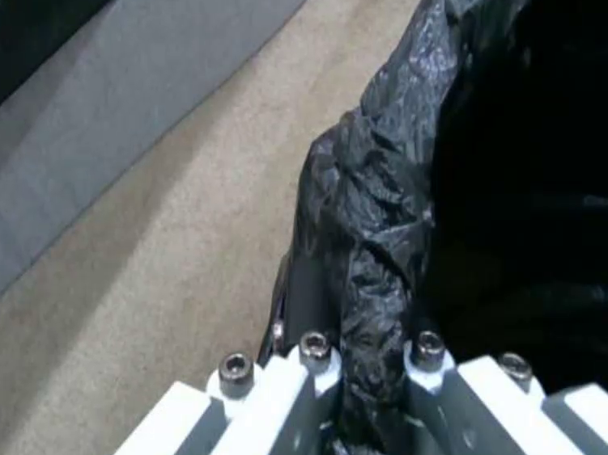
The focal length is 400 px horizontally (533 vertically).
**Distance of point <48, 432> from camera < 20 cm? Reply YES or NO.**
NO

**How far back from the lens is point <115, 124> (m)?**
I'd say 0.532 m.

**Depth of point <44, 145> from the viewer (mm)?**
I'd say 459 mm.

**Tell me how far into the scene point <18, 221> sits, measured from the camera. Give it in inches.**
I'd estimate 18.4 in.

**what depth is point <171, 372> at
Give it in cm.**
Somewhere near 44.7 cm.

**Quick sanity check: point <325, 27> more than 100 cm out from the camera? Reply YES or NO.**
NO

